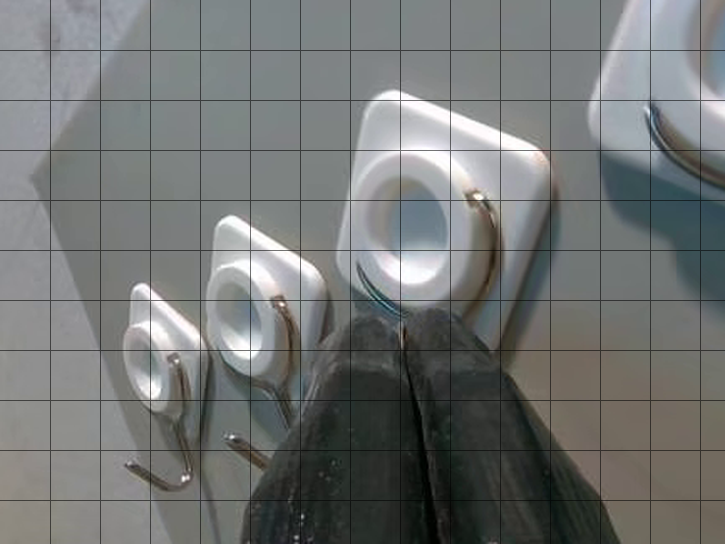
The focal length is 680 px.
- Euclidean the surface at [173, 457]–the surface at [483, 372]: 7.0 in
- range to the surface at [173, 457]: 9.1 in
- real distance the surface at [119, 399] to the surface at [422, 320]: 7.5 in
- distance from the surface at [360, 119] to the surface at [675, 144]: 2.4 in
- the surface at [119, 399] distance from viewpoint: 10.1 in
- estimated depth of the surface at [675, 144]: 3.5 in
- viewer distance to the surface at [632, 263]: 3.9 in
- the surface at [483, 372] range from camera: 3.2 in
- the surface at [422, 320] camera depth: 4.1 in
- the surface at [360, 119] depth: 5.2 in
